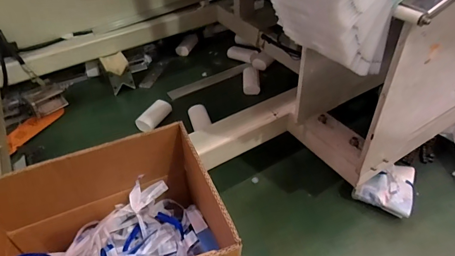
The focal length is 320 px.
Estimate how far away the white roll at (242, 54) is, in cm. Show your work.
Edge pixels: (227, 50), (255, 56)
Actual size: about 12.3 cm
Size in pixels = sqrt((255 - 227)^2 + (56 - 50)^2) = 29 px
Distance = focal length * actual size / size in pixels = 320 * 12.3 / 29 = 135.7 cm
